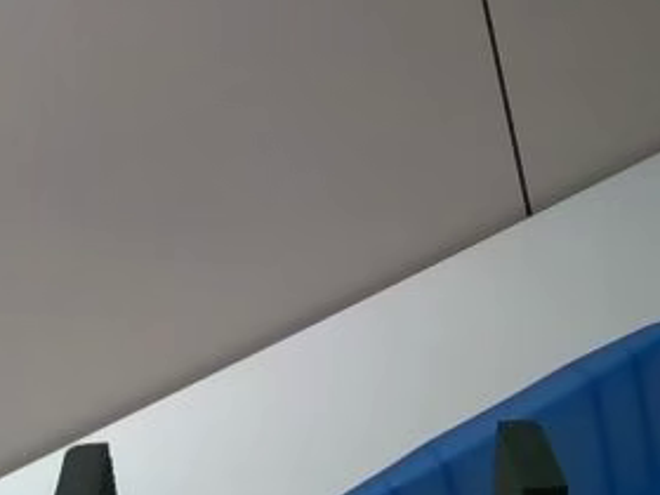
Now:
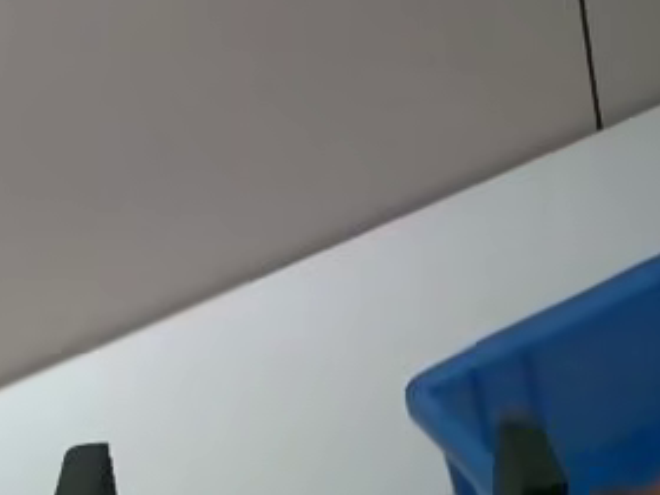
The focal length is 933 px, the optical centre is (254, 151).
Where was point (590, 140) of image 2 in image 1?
[519, 227]
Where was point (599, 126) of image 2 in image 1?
[528, 211]
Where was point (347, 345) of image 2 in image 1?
[282, 453]
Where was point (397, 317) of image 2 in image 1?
[331, 421]
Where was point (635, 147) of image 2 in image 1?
[563, 233]
